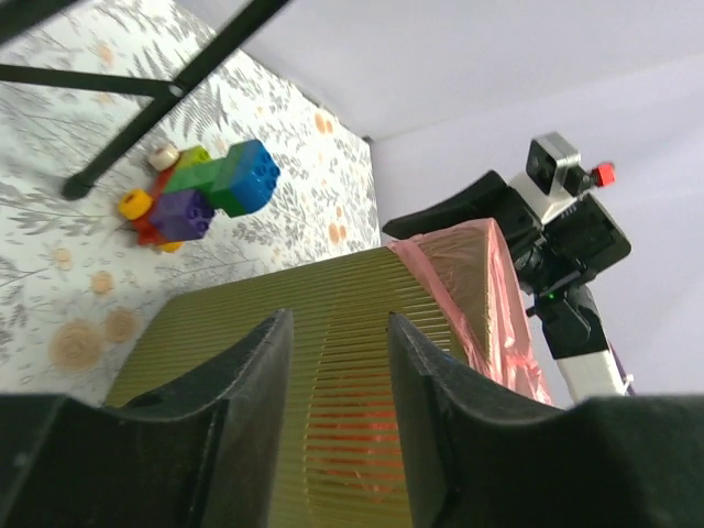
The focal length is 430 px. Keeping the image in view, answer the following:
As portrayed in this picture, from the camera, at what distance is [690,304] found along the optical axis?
31.54 inches

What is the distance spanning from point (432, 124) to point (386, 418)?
2.890 ft

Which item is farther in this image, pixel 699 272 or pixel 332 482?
pixel 699 272

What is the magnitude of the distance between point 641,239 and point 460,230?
0.733 m

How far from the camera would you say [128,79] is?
244 mm

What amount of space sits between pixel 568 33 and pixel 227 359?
2.722 feet

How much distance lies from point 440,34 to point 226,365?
2.308ft

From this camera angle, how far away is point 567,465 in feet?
0.129

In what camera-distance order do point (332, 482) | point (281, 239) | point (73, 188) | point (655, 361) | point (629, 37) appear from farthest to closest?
point (655, 361), point (629, 37), point (281, 239), point (73, 188), point (332, 482)

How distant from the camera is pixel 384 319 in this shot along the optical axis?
0.894ft

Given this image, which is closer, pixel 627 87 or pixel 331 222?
pixel 331 222

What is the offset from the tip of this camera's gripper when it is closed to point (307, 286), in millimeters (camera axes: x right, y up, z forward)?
(-26, 4, 180)

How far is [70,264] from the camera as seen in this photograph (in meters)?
0.332

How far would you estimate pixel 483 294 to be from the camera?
0.243 metres

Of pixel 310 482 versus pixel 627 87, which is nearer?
pixel 310 482

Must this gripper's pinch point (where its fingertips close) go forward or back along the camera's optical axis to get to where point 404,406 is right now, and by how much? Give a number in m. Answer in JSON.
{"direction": "back", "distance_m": 0.038}

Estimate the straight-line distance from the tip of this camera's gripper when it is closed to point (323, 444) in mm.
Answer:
118

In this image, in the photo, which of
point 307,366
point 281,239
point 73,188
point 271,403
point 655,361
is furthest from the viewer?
point 655,361

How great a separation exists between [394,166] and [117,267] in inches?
30.25

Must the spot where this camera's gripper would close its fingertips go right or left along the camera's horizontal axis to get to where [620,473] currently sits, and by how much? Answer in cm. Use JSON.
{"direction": "right", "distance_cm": 2.2}

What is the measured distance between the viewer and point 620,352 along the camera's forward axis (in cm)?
84.5

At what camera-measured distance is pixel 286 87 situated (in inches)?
27.06

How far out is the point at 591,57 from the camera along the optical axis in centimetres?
78.9

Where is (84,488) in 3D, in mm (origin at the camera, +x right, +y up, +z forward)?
(-23, -19, 37)

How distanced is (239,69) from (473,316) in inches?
19.34

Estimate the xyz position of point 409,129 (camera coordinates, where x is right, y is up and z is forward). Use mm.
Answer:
(155, 324, 1007)

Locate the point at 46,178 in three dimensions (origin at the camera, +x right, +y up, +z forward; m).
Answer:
(-0.225, 0.068, 0.324)
